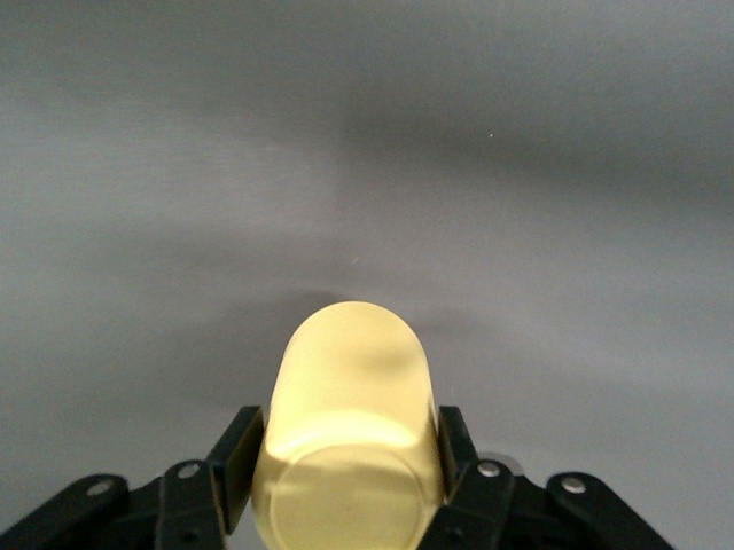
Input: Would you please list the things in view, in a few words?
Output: Yellow cup, black gripper fingers, grey surface
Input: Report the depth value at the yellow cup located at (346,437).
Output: Roughly 12.2 cm
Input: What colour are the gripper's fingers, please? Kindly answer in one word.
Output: Black
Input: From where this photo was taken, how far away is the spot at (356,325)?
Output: Roughly 18.4 cm
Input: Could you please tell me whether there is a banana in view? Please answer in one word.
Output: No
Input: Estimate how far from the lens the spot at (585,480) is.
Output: Roughly 10.5 cm
